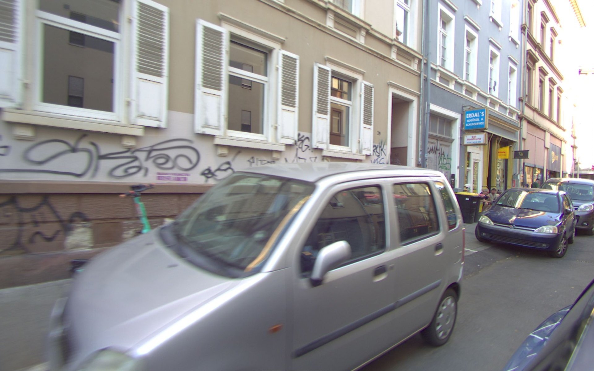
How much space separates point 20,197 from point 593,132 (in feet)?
170

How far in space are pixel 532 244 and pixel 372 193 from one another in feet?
20.4

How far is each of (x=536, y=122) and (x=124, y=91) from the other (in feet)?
71.9

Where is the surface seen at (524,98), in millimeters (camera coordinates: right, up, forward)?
(12480, 4342, 16536)

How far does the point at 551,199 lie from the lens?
25.1ft

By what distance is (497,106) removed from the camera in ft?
46.7

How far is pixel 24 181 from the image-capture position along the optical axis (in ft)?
12.2

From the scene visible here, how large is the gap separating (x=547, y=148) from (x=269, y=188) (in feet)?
80.4

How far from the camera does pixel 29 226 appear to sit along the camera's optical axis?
3804 millimetres

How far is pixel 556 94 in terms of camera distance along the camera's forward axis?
72.2ft

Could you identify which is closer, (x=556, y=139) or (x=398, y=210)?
(x=398, y=210)

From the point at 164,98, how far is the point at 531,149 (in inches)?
690

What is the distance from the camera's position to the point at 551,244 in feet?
21.1

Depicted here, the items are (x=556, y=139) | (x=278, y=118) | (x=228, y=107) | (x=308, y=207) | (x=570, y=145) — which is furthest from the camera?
(x=570, y=145)

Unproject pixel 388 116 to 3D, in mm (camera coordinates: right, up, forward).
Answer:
(2693, 1792, 8700)

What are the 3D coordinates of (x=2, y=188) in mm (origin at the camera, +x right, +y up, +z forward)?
(-3421, -78, 3608)

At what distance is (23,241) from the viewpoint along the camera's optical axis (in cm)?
375

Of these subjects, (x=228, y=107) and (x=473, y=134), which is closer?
(x=228, y=107)

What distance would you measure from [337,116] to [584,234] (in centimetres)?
848

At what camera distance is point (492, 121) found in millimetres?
13491

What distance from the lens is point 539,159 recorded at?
61.5 feet

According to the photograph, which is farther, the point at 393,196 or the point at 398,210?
the point at 398,210

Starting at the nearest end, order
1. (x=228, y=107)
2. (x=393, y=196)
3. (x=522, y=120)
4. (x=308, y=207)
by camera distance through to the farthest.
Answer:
(x=393, y=196) < (x=308, y=207) < (x=228, y=107) < (x=522, y=120)
